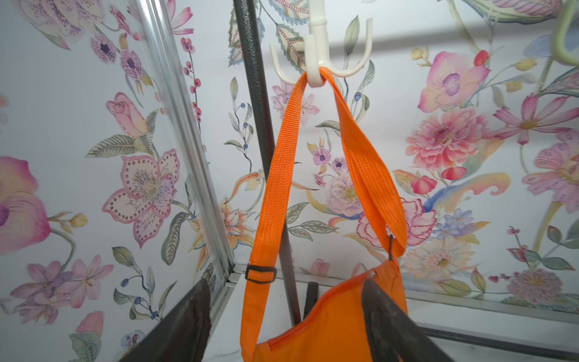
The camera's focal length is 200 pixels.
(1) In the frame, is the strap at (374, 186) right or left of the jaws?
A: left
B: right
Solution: B
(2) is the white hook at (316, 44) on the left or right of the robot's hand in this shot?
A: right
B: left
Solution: A
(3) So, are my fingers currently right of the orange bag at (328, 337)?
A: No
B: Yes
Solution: A
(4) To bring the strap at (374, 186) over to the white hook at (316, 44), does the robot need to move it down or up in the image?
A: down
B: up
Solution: B
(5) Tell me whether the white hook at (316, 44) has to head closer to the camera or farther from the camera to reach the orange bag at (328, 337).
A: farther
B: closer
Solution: A
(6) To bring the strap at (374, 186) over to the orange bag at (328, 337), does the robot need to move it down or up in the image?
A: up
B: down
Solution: B
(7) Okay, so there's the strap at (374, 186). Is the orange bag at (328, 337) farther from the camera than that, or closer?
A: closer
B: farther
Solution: B
